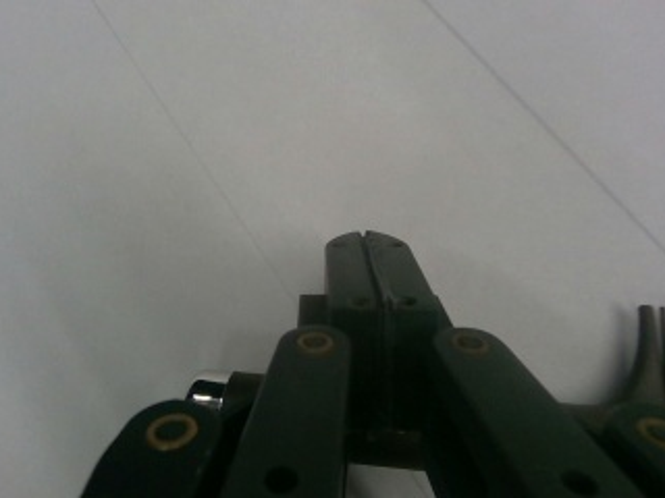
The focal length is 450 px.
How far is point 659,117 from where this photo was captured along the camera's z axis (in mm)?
136

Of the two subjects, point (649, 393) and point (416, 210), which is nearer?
point (649, 393)

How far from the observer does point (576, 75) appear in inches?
5.56

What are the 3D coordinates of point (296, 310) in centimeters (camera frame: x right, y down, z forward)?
(-1.1, 1.8, 13.3)

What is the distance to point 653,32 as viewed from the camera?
142mm

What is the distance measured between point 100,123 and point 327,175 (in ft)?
0.268

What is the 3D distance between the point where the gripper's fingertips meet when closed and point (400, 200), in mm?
36

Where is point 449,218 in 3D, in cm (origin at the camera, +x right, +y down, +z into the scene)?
(3.5, -0.9, 13.5)

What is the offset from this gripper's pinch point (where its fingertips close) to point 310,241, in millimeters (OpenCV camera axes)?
(-13, -9, 25)

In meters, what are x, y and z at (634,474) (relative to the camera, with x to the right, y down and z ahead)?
(0.035, 0.026, 0.053)

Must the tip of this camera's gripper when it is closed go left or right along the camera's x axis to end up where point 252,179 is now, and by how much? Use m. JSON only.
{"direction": "left", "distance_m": 0.032}

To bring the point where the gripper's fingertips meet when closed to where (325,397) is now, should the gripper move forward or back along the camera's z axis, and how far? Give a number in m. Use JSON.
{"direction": "back", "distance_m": 0.054}

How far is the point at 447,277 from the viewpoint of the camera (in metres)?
0.131

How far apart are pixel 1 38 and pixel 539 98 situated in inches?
7.61

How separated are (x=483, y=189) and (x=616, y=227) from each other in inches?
1.50

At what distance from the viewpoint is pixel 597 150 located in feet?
0.444

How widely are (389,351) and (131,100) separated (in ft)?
0.428

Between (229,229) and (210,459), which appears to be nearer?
(210,459)

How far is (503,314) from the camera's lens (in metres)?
0.127

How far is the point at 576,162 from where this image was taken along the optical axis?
0.135 m

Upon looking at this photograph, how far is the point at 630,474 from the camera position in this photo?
0.176 feet

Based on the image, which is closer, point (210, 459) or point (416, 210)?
point (210, 459)

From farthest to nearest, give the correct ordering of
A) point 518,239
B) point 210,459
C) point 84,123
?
point 84,123 > point 518,239 > point 210,459

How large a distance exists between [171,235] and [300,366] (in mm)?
92

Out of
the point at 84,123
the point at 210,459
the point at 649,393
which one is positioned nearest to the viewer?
the point at 210,459

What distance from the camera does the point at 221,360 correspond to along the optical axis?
5.18 inches

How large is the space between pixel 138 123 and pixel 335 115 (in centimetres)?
6.7
